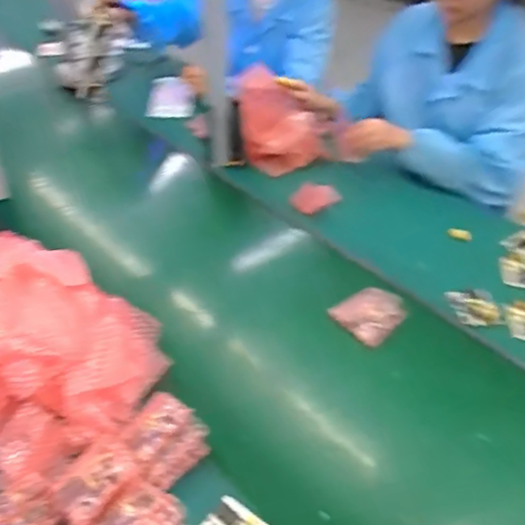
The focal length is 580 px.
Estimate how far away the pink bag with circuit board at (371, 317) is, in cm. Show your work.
Edges: (355, 339), (399, 296)
Real size: about 11.1 cm
Size in pixels = sqrt((399 - 355)^2 + (339 - 296)^2) = 62 px
Depth = focal length * real size / size in pixels = 580 * 11.1 / 62 = 103.8 cm
